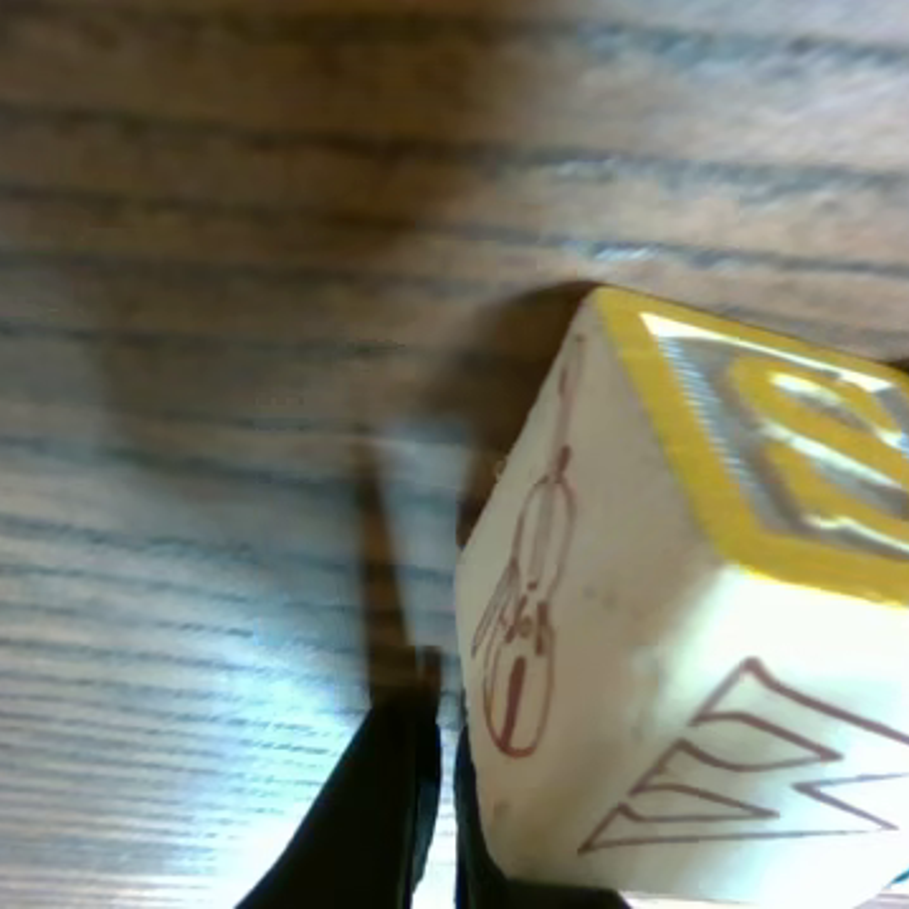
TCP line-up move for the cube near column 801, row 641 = right 21mm / up 44mm
